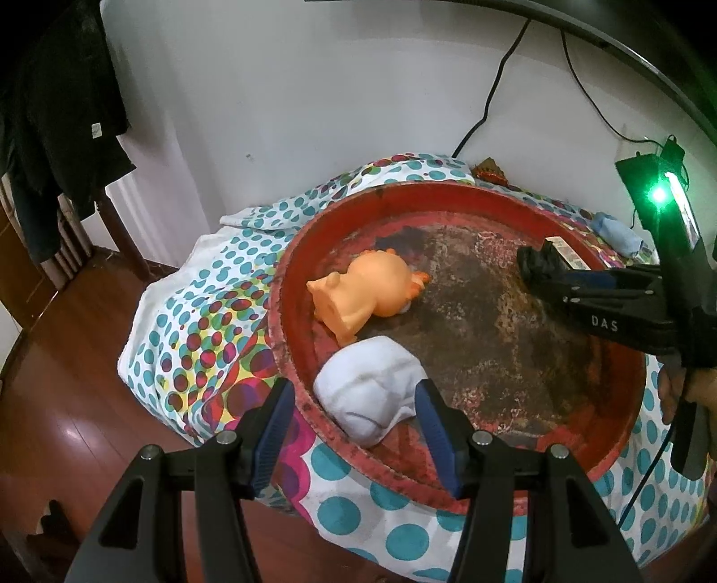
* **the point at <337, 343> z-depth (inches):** 8
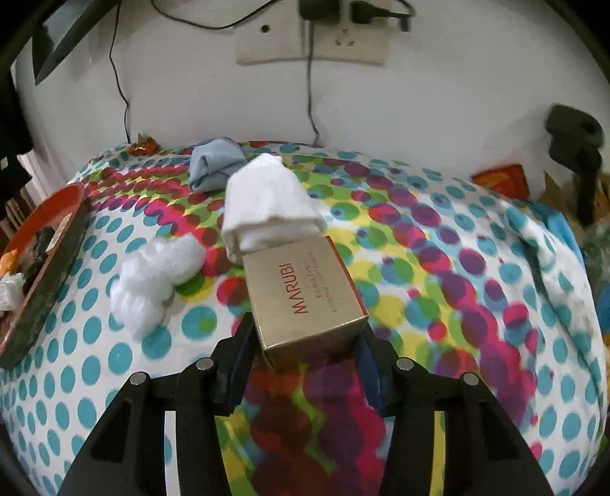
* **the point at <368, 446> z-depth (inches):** 3
